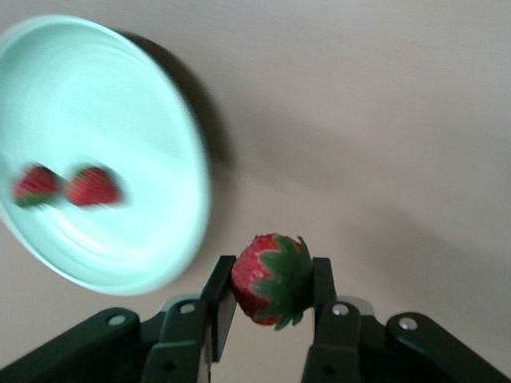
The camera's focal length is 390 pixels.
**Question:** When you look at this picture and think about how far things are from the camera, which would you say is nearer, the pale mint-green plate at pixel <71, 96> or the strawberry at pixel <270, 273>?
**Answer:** The strawberry is closer to the camera.

